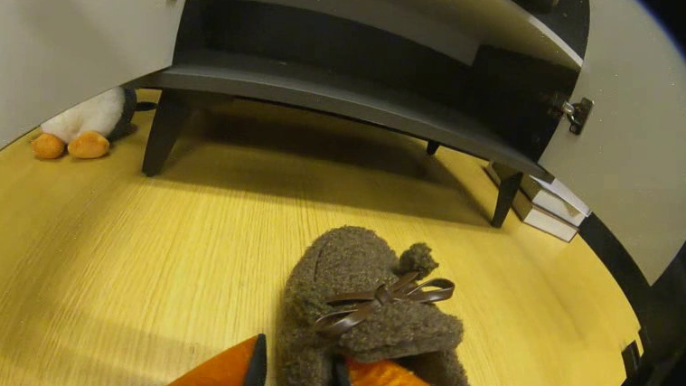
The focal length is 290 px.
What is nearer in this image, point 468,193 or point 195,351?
point 195,351

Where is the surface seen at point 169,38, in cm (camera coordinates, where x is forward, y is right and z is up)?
(16.5, -12.7, 14.2)

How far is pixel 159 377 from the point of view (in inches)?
4.07

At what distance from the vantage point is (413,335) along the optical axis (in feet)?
0.360

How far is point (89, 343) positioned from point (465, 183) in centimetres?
56.8

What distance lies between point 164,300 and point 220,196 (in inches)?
5.25

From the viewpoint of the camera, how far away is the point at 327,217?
0.284 meters

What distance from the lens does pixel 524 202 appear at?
46.3 cm

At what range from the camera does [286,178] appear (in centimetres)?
32.2

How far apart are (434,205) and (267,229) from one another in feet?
0.778

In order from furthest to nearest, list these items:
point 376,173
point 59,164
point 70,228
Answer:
point 376,173 → point 59,164 → point 70,228

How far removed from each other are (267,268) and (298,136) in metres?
0.289

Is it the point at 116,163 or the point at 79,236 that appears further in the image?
the point at 116,163

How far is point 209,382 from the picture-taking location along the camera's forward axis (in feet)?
0.264

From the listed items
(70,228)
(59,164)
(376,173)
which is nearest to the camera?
(70,228)

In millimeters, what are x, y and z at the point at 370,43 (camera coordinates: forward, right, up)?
(428, 55, 285)

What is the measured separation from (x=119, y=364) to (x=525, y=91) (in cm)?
56.5

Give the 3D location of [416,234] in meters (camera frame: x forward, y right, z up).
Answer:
(0.309, 0.082, -0.050)

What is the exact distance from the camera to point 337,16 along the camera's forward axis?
1.272 feet

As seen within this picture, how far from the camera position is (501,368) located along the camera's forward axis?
0.179m

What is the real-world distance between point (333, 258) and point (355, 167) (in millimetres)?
247

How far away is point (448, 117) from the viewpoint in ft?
1.136
